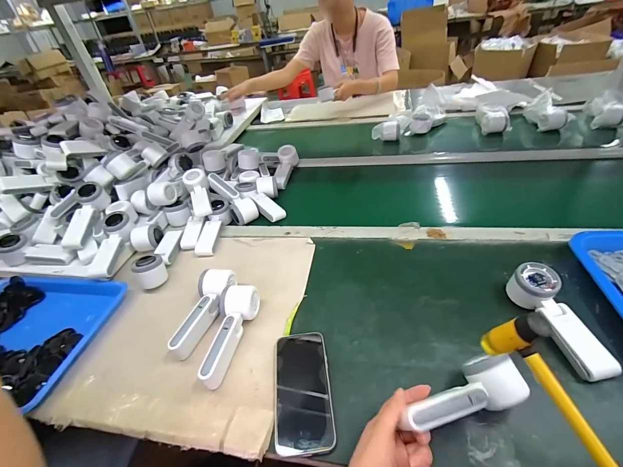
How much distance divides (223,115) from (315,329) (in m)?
1.029

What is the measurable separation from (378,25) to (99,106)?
45.46 inches

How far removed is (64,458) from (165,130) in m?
0.938

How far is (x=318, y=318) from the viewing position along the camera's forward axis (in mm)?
528

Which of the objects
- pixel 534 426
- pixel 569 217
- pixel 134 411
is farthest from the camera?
pixel 569 217

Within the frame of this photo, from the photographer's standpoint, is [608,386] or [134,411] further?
[134,411]

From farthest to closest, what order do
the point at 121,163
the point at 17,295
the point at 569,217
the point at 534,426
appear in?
the point at 569,217
the point at 121,163
the point at 17,295
the point at 534,426

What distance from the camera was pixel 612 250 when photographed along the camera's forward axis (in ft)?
1.729

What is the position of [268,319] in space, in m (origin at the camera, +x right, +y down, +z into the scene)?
(-0.075, 0.149, 0.529)

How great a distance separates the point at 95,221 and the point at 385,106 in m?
1.171

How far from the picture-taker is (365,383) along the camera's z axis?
1.429 ft

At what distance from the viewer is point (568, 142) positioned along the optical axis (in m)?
0.994

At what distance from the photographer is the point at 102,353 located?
0.519 m

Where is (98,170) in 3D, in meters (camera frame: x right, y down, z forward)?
(-0.533, -0.158, 0.760)

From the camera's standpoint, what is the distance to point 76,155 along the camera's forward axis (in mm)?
863

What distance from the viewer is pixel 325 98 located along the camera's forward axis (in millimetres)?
1254

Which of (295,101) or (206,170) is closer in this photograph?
(206,170)

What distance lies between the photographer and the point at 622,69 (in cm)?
95.8

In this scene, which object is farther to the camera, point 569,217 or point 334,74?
point 334,74

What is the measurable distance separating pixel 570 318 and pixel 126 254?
2.776 feet

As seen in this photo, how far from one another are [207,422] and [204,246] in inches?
14.47

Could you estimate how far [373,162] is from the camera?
999mm

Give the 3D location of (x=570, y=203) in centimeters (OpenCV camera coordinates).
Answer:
(96.3, -11.3, 113.0)
